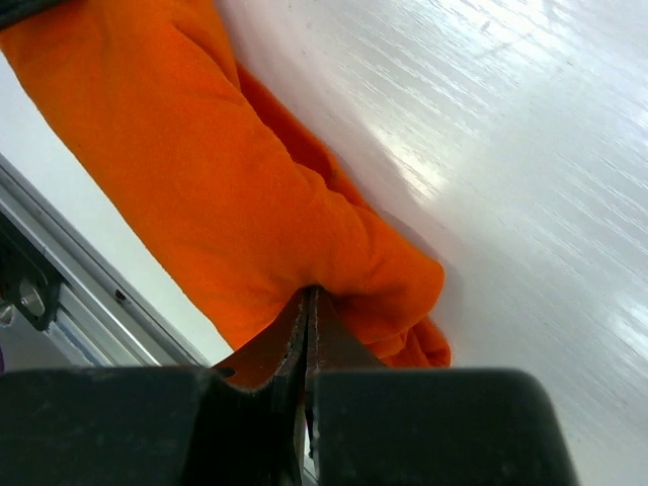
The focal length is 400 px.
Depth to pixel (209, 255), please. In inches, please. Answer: 5.6
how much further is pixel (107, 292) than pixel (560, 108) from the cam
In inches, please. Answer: 6.1
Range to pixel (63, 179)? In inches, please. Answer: 9.9
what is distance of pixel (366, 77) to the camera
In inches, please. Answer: 5.5
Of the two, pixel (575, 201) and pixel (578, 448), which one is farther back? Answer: pixel (578, 448)
